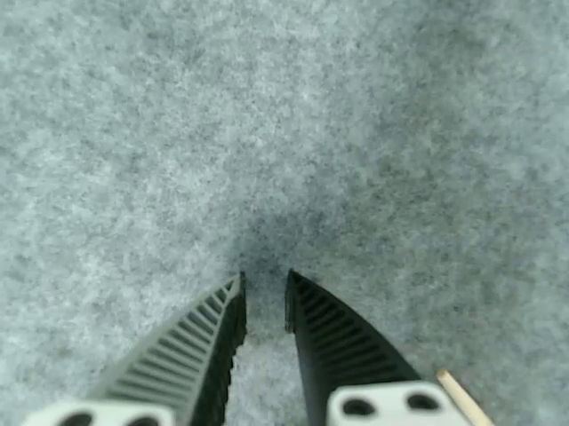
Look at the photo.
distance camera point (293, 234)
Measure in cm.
12
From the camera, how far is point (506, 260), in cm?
13
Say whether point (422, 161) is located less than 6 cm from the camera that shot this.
no
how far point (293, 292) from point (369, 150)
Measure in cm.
5
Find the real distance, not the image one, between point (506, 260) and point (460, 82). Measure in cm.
6
